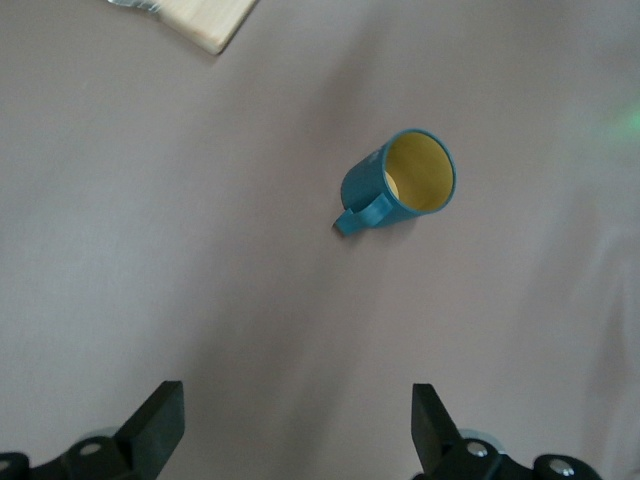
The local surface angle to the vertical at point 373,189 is 2 deg.
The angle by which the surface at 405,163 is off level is 86 deg.
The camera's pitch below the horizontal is 66 deg.
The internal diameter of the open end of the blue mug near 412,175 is 7.5cm.
